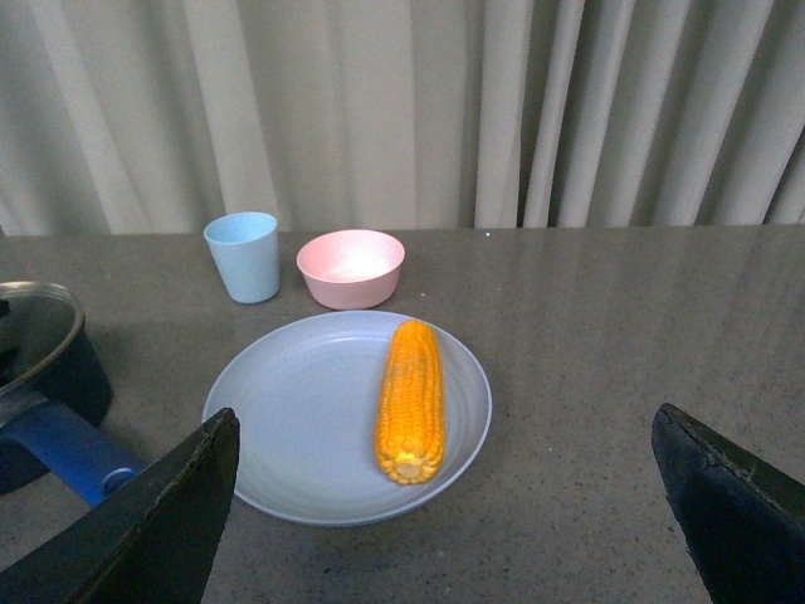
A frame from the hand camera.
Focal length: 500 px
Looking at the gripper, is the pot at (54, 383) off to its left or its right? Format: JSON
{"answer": "left"}
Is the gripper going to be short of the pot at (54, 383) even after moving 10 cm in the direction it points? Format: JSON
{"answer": true}
